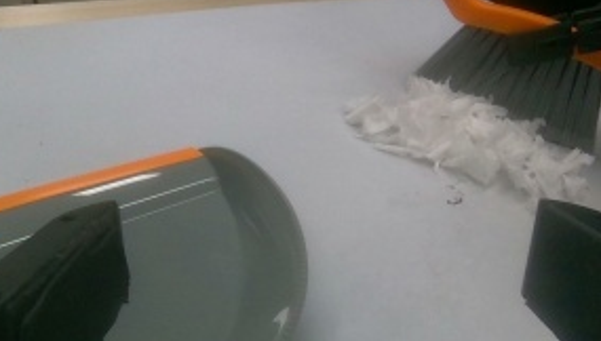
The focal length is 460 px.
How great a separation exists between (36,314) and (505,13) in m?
0.345

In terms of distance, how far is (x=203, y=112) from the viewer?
299 mm

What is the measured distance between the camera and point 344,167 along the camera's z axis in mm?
279

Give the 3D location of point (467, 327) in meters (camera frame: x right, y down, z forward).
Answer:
(0.073, 0.069, 0.200)

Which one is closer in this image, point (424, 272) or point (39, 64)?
point (424, 272)

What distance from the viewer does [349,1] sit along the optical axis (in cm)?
54.6

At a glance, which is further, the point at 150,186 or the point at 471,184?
the point at 471,184

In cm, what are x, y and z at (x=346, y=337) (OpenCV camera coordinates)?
(1.9, 6.8, 18.4)

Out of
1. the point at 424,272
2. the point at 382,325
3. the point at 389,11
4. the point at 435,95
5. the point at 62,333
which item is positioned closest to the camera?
the point at 62,333

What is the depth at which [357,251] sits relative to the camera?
0.224 metres

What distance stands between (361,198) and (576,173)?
0.167m

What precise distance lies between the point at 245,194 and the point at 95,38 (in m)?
0.219

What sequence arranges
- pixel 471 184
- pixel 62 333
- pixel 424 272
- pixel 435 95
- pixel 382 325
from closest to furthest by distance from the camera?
pixel 62 333 → pixel 382 325 → pixel 424 272 → pixel 471 184 → pixel 435 95

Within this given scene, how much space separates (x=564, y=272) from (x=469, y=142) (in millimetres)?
248

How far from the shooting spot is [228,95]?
323mm

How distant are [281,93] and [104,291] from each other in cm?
27.2

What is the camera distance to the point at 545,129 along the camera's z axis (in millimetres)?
346

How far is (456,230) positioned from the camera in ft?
0.821

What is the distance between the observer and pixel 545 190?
0.296 m

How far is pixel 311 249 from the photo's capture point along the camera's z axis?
0.220m

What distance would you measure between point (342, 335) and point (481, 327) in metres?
0.065

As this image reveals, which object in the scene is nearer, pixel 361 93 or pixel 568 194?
pixel 568 194

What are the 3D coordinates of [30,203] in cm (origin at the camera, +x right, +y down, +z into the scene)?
(-12.4, 1.5, 20.4)
